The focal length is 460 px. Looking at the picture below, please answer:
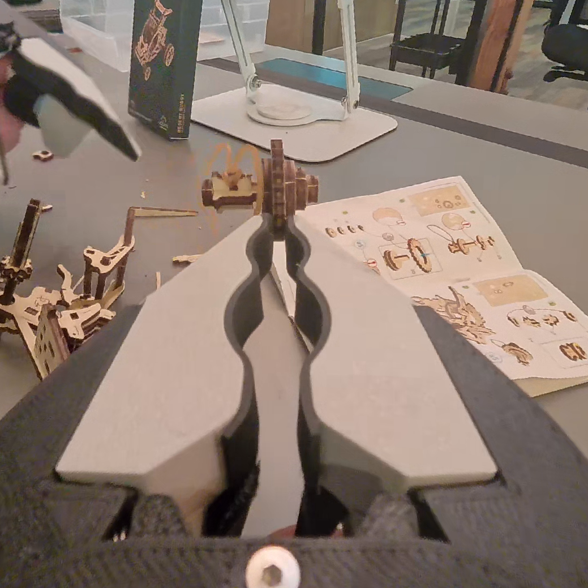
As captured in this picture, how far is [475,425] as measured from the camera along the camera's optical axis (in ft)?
0.240

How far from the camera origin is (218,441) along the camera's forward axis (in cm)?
7.0

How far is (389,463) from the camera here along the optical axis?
68mm

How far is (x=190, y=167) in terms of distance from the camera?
41.2 centimetres

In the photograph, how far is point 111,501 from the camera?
6.1 cm

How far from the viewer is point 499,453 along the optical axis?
2.75 inches

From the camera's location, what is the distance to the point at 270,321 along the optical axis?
0.863 ft

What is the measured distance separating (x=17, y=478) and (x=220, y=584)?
0.033 meters

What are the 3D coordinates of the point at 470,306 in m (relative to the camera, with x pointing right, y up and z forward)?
(0.101, -0.006, 0.269)

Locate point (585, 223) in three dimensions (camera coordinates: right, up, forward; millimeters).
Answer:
(224, 57, 358)

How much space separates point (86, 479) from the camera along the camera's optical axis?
6.4cm

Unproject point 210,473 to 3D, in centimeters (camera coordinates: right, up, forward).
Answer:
(-1.3, -2.7, 7.1)

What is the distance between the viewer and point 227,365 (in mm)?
81
